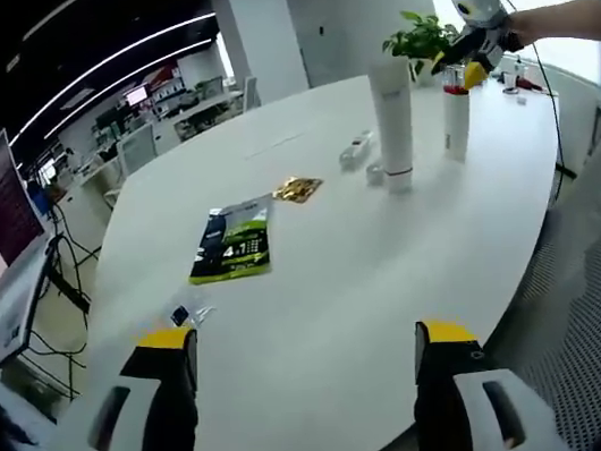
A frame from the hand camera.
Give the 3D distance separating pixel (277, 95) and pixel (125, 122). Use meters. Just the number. 3.761
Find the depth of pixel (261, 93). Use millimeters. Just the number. 2604
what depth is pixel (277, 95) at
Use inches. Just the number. 107.0
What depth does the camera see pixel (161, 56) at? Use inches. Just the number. 150.1
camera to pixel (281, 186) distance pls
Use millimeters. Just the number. 418
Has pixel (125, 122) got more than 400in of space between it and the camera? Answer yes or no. no
